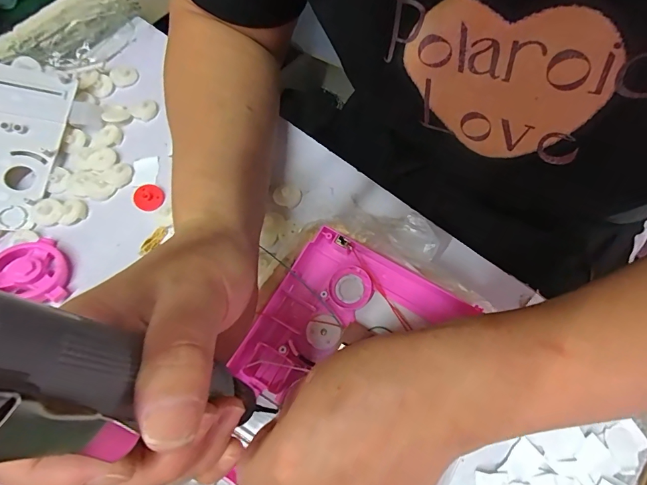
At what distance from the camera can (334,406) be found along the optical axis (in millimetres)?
172

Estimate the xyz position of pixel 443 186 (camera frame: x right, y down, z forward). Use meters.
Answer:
(0.107, -0.050, 0.320)

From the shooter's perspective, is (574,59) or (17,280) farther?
(17,280)

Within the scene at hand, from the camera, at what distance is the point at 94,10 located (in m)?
0.413

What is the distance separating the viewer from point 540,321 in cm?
16.2

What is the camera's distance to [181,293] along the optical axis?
15.0cm

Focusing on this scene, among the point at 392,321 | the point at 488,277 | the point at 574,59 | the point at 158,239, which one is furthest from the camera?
the point at 158,239

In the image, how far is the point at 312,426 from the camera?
0.562 ft

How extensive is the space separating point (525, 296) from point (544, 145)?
0.147 metres

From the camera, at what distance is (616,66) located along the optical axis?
0.482ft

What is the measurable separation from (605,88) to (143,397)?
0.715 feet

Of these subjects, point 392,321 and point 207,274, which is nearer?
point 207,274

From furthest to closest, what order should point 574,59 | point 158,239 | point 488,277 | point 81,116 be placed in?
1. point 81,116
2. point 158,239
3. point 488,277
4. point 574,59

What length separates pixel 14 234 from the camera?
1.097 feet

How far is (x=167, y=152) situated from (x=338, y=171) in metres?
0.159

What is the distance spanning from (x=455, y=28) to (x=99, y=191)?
1.035ft

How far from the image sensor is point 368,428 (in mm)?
165

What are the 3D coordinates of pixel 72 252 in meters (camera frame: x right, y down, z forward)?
(-0.200, 0.007, 0.333)

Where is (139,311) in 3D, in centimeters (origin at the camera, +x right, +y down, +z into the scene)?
(-7.1, 2.7, 16.0)

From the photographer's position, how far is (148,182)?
0.354 m

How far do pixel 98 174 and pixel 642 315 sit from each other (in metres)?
0.403

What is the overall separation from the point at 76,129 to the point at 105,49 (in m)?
0.104

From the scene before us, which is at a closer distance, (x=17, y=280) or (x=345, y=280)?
(x=345, y=280)
